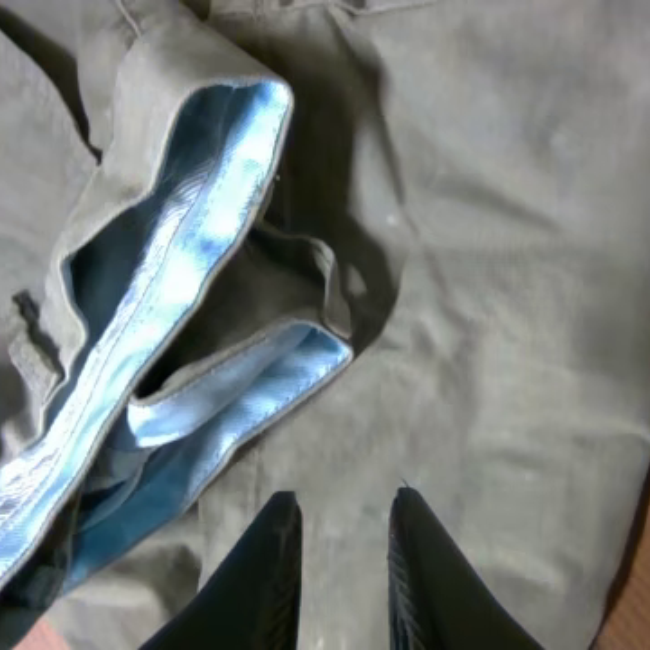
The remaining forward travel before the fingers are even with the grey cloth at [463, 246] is 0.089 m.
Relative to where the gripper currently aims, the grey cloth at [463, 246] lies 0.033 m right and 0.021 m up.
